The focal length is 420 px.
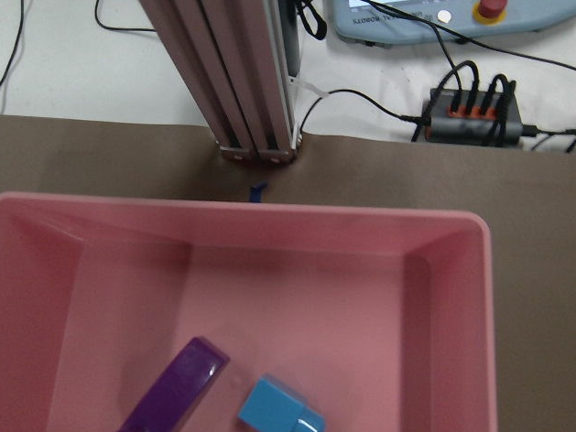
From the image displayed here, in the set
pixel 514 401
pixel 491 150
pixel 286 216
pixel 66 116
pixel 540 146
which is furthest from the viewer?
pixel 66 116

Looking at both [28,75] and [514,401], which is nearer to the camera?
[514,401]

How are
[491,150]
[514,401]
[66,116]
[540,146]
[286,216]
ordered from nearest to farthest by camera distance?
[286,216]
[514,401]
[491,150]
[540,146]
[66,116]

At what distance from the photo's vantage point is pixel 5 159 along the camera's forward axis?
409 millimetres

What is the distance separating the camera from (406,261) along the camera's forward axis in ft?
1.135

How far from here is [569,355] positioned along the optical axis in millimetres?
318

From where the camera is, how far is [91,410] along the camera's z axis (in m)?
0.340

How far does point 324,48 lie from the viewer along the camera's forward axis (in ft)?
1.740

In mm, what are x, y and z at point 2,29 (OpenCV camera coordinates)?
(-404, -263, 595)

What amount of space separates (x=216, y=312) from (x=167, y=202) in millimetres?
119

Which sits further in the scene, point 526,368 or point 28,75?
point 28,75

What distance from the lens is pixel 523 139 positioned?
1.517 ft

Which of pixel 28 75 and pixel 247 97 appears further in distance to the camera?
pixel 28 75

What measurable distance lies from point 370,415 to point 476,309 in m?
0.127

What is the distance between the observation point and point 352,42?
528mm

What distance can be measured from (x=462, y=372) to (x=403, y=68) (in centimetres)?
37.4

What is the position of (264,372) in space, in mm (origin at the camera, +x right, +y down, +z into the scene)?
(-19, 124, 335)

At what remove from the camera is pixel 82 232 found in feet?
1.169

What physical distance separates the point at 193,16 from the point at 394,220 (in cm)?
16.2

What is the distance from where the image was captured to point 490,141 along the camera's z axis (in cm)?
41.2

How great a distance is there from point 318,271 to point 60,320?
0.716ft

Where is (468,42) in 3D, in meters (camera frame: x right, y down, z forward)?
(0.217, -0.209, 0.508)

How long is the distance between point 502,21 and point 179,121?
1.295 ft
